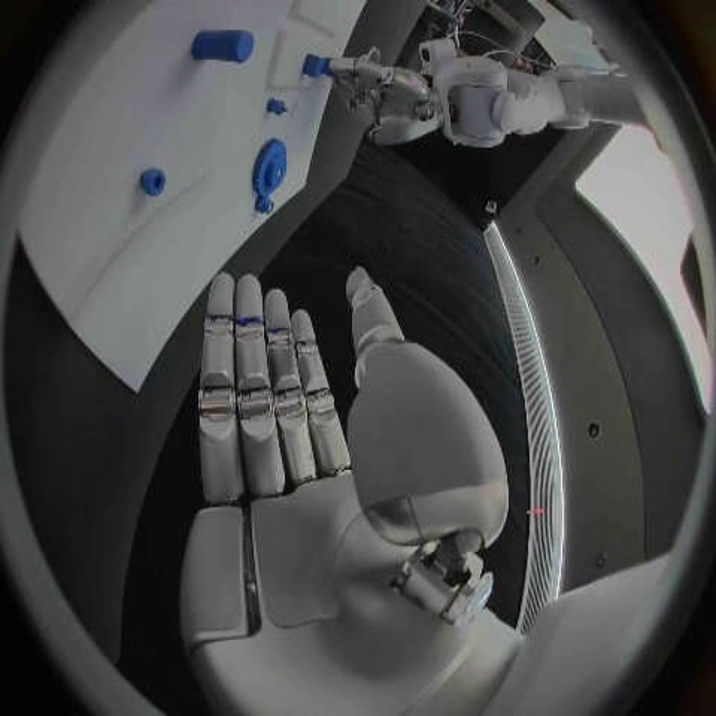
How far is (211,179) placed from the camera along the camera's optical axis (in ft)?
0.410

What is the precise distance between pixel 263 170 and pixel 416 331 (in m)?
0.826

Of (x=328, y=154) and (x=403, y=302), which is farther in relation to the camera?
(x=403, y=302)

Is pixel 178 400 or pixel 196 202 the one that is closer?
pixel 196 202

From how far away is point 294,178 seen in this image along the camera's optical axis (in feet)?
0.947

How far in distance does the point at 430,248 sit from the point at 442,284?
11.43 inches

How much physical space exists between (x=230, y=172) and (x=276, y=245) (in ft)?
0.821

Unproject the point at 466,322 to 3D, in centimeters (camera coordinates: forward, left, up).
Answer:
(110.5, -67.3, 16.4)

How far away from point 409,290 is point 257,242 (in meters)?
0.843

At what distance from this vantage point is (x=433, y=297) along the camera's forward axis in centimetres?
106.1

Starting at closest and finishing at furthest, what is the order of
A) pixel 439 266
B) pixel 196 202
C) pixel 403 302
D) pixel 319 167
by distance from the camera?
1. pixel 196 202
2. pixel 319 167
3. pixel 403 302
4. pixel 439 266

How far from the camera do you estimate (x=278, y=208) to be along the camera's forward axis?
0.288 metres

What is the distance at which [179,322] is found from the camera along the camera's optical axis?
0.588 feet

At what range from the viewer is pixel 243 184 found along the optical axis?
0.174 meters

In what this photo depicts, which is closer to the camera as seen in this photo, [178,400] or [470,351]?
[178,400]

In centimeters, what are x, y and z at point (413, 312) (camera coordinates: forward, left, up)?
(94.5, -28.6, 17.3)

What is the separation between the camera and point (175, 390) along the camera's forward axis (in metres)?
0.207

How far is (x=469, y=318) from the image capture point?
3.745 feet

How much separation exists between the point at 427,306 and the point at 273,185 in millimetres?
936

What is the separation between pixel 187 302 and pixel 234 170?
0.403 feet

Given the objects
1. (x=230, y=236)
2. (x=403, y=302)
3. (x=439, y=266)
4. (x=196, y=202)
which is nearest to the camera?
(x=196, y=202)

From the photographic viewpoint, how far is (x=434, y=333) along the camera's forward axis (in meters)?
0.948

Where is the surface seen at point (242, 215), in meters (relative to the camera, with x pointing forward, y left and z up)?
(0.203, 0.140, 0.141)
